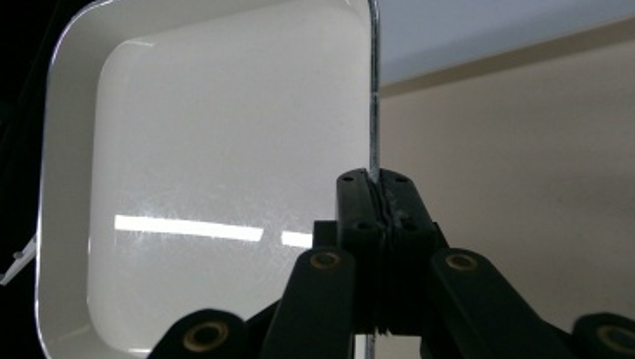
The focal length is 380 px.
**Question:** For this image, determine the depth of the dish at pixel [209, 198].
a) 37.4 centimeters
b) 19.6 centimeters
c) 5.4 centimeters
d) 10.3 centimeters
**Answer:** b

**Question:** Which sits further from the lens, the spot at pixel [467, 136] or the spot at pixel [203, 283]?
a) the spot at pixel [203, 283]
b) the spot at pixel [467, 136]
**Answer:** b

**Question:** The spot at pixel [125, 321] nearer to the lens than the spot at pixel [488, 39]?
a) Yes
b) No
**Answer:** a

**Question:** What distance separates the spot at pixel [491, 4] from the camera?
a) 25.0 centimeters
b) 35.4 centimeters
c) 12.5 centimeters
d) 17.7 centimeters
**Answer:** a

**Question:** I'd like the distance from the camera to the spot at pixel [113, 313].
a) 46.6 centimeters
b) 21.8 centimeters
c) 10.2 centimeters
d) 99.7 centimeters
**Answer:** b

**Question:** What distance separates the dish at pixel [209, 198] from the spot at pixel [488, 39]?
a) 13.7 centimeters
b) 30.8 centimeters
c) 20.5 centimeters
d) 9.1 centimeters
**Answer:** c

**Question:** i need the depth for the spot at pixel [524, 127]
a) 12.0 centimeters
b) 7.1 centimeters
c) 20.2 centimeters
**Answer:** c

